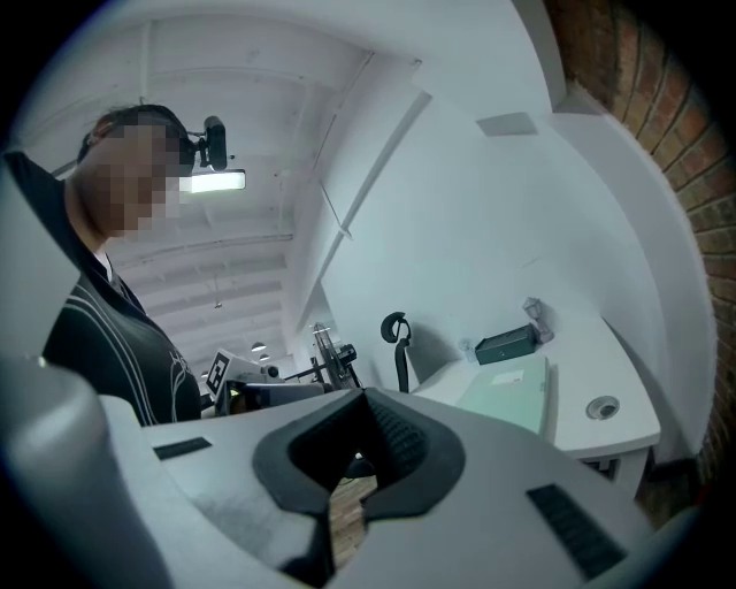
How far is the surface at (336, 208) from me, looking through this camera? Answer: 158.7 cm
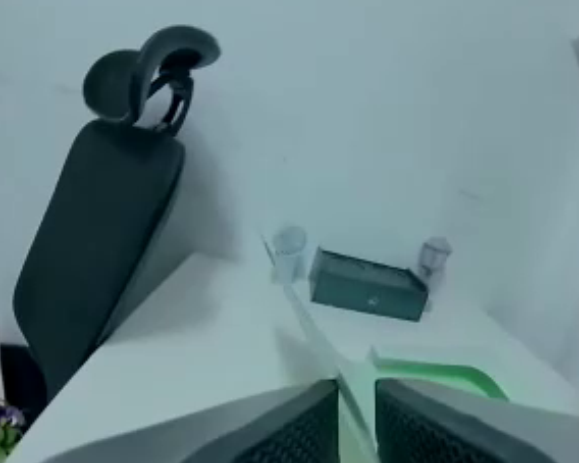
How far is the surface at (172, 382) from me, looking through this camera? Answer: 31.3 cm
